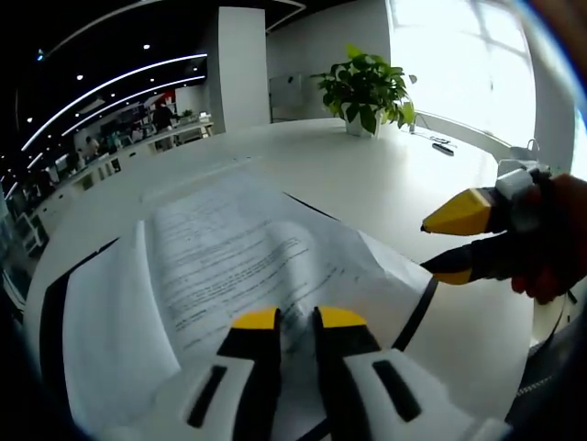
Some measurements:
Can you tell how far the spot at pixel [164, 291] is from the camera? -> 12.8 centimetres
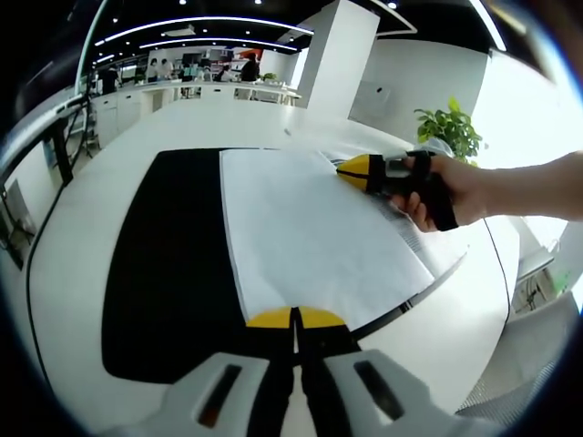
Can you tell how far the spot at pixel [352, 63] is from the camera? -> 208.1 centimetres
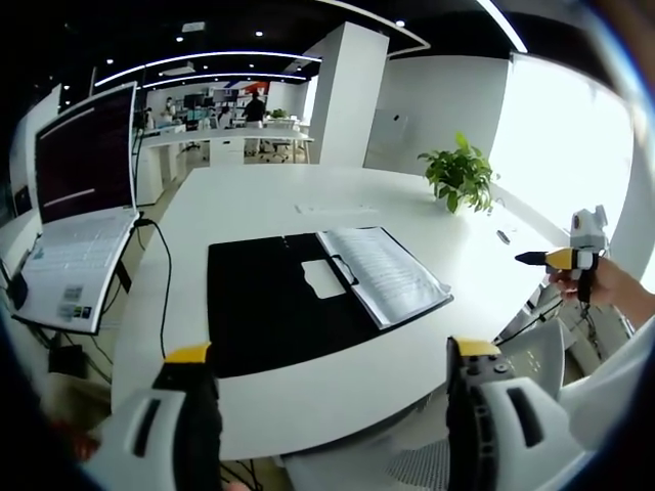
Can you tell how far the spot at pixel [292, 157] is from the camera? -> 396.9 centimetres
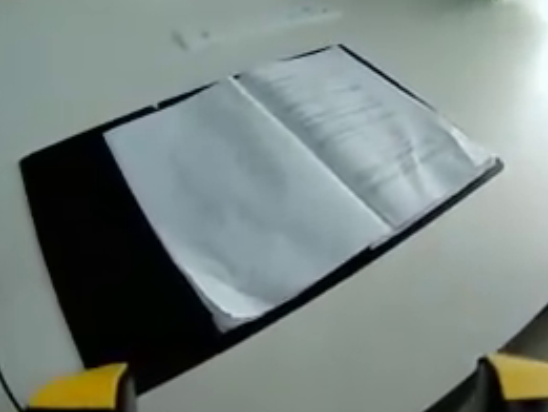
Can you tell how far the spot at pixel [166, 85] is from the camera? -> 57.4 centimetres
